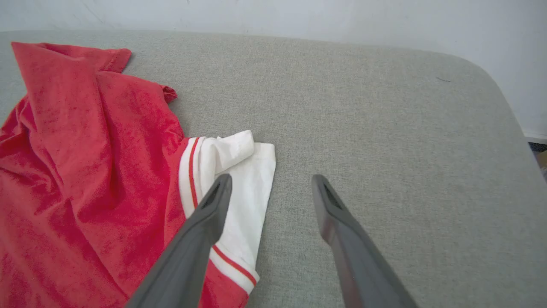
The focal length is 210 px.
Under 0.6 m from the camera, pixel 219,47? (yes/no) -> Yes.
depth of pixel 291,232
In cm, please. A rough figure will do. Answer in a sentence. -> Seen from the camera, pixel 291,232 lies at a depth of 19 cm.
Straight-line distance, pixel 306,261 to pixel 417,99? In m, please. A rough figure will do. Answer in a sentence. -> The direct distance between pixel 306,261 and pixel 417,99 works out to 0.25 m.
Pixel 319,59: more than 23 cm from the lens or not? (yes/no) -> Yes.
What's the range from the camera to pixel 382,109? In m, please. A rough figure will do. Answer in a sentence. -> The camera is separated from pixel 382,109 by 0.26 m.
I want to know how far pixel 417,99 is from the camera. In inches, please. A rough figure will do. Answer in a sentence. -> The estimated depth of pixel 417,99 from the camera is 11 in.
